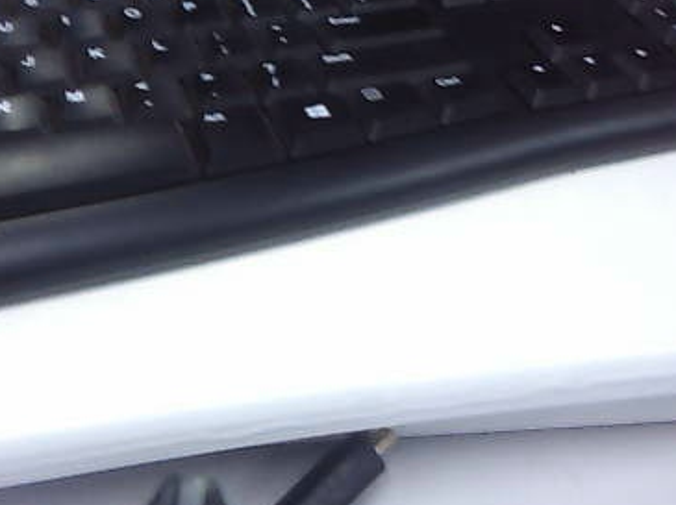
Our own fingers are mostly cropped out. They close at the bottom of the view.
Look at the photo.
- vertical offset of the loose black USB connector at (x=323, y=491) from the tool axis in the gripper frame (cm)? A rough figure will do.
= down 8
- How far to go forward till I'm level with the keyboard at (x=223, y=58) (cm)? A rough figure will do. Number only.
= 16
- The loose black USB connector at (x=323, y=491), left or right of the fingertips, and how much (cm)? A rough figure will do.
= right 2
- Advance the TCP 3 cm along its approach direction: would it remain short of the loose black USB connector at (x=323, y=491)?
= Yes
